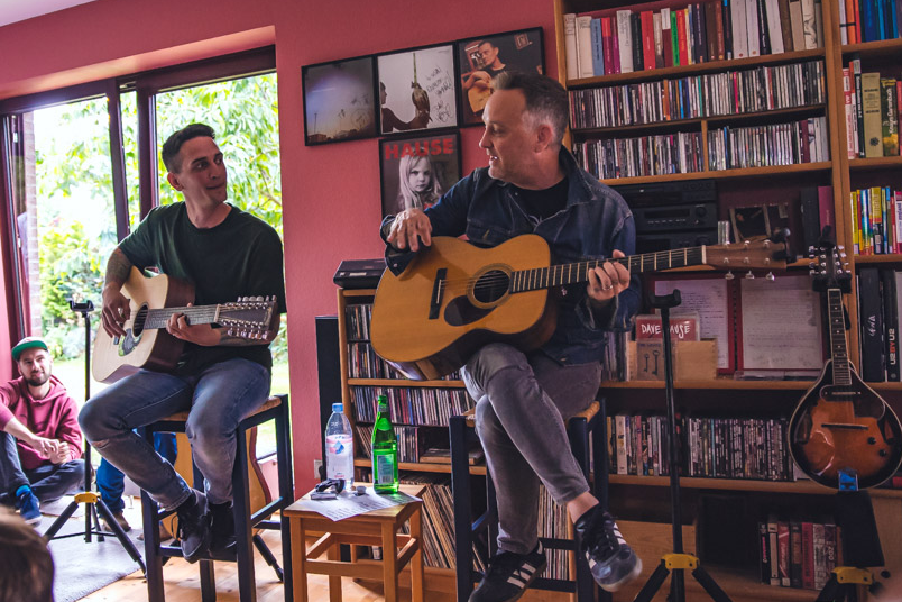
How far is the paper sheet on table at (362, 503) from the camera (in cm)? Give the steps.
Edge pixels: (288, 507), (419, 500)
True span: about 37.6 cm
Apparent span = sqrt((419 - 288)^2 + (507 - 500)^2) = 131 px
Focal length: about 750 px
Depth = focal length * true span / apparent span = 750 * 37.6 / 131 = 215.3 cm
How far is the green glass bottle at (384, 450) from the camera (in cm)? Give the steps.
Edge pixels: (382, 394), (386, 494)
True span: about 31.4 cm
Apparent span = sqrt((386 - 382)^2 + (494 - 394)^2) = 100 px
Depth = focal length * true span / apparent span = 750 * 31.4 / 100 = 235.5 cm
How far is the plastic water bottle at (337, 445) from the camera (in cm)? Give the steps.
Edge pixels: (340, 403), (339, 478)
True span: about 27.0 cm
Apparent span = sqrt((340 - 339)^2 + (478 - 403)^2) = 75 px
Depth = focal length * true span / apparent span = 750 * 27.0 / 75 = 270.0 cm
